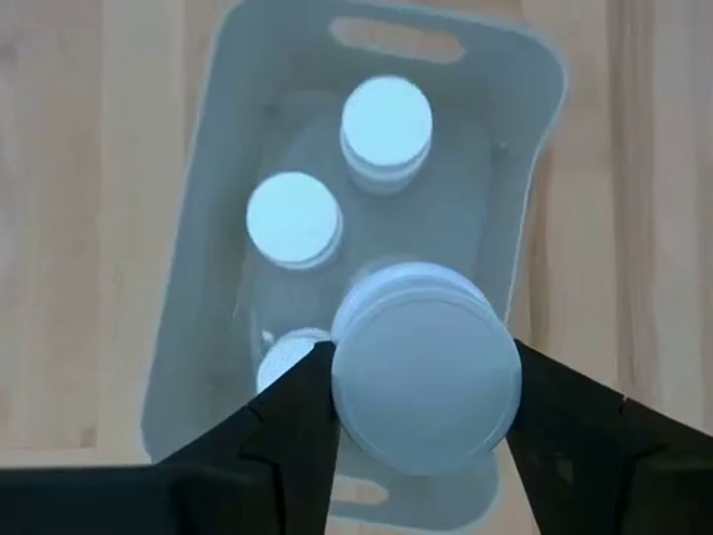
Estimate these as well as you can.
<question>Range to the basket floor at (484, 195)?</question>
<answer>Roughly 10.3 inches</answer>
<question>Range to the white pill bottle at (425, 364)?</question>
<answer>Roughly 3.6 inches</answer>
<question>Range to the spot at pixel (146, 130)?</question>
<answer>Roughly 10.5 inches</answer>
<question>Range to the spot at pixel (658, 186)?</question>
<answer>Roughly 10.2 inches</answer>
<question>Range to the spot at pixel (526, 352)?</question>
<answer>Roughly 3.8 inches</answer>
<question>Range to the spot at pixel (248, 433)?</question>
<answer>Roughly 2.6 inches</answer>
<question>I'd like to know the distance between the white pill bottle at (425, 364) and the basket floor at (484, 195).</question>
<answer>Roughly 7.4 inches</answer>
